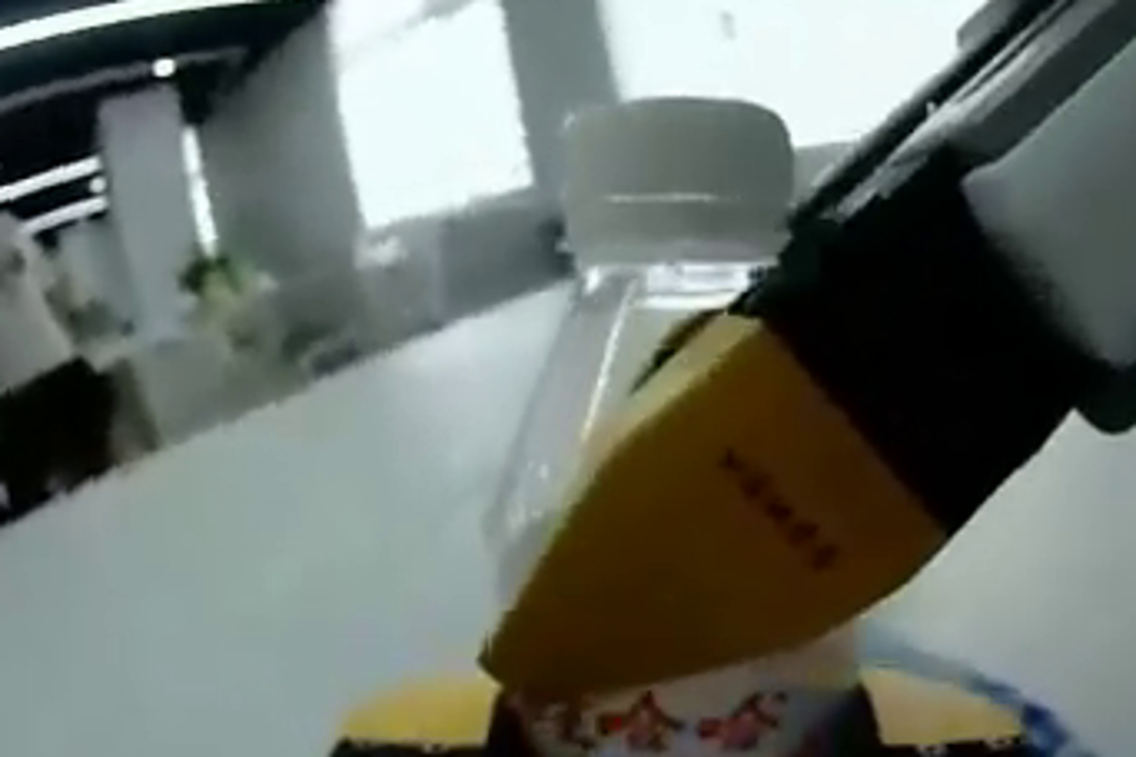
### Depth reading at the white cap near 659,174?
9.1 centimetres.

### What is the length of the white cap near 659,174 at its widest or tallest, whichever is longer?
3.2 centimetres.

